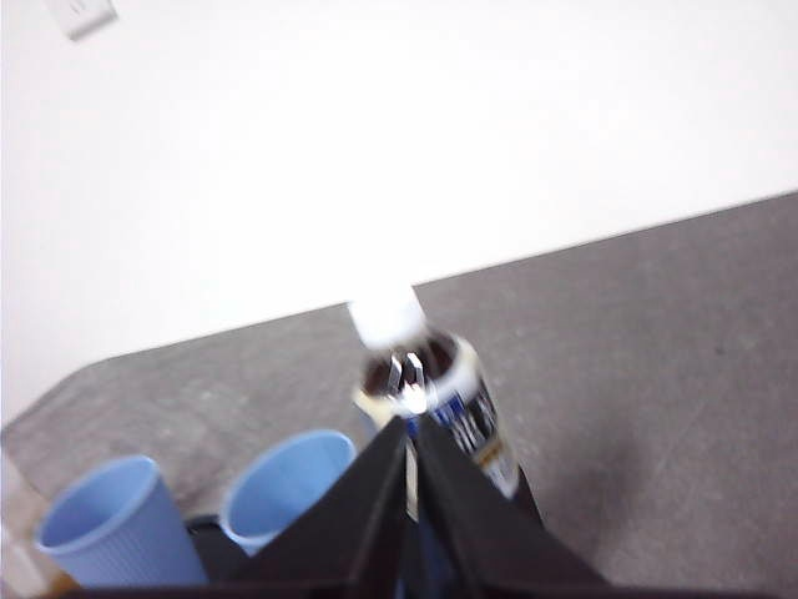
Along the gripper's forward direction, how far do the fingertips have left to the dark tea bottle at (429, 387)?
roughly 4.3 inches
With a tolerance of 0.9 inches, is the gripper pointed at the dark tea bottle at (429, 387)?
nope
